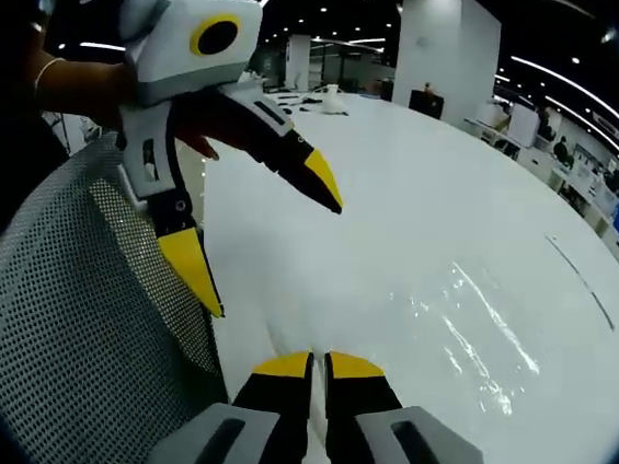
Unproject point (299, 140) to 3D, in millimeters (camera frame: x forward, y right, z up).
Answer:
(154, -7, 65)

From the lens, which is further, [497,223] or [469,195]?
[469,195]

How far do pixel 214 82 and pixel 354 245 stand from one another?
20.3 centimetres

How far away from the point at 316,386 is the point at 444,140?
84.5 centimetres

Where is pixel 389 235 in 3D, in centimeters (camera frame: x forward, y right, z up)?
(26.1, 9.4, -0.4)

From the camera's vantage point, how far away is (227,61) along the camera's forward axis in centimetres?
10.4

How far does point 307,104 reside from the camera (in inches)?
35.51

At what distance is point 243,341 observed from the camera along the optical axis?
15.9 centimetres

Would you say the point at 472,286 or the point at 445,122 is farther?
the point at 445,122

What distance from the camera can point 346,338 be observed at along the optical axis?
6.46 inches

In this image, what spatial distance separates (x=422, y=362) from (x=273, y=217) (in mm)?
224

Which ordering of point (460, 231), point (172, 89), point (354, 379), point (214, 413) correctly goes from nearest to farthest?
1. point (214, 413)
2. point (354, 379)
3. point (172, 89)
4. point (460, 231)

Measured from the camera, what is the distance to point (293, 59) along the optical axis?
422.6cm

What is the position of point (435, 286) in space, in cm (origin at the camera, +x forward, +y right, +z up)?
(20.4, 12.7, -5.4)

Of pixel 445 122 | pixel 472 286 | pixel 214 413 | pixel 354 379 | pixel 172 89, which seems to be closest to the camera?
pixel 214 413

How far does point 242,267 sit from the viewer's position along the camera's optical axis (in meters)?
0.216

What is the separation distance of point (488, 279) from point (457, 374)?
0.133 m

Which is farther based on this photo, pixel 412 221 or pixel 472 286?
pixel 412 221

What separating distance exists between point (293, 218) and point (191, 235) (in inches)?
6.84

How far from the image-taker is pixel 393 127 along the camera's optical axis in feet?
2.333

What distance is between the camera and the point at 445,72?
1.669 m

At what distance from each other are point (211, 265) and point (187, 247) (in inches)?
4.44

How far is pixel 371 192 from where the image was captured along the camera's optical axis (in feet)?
1.109
